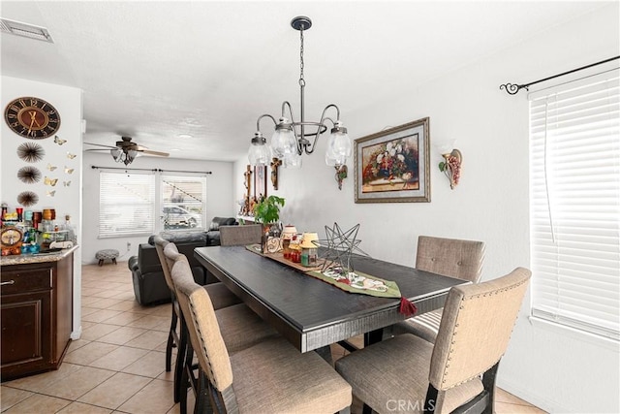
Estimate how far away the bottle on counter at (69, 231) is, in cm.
261.3
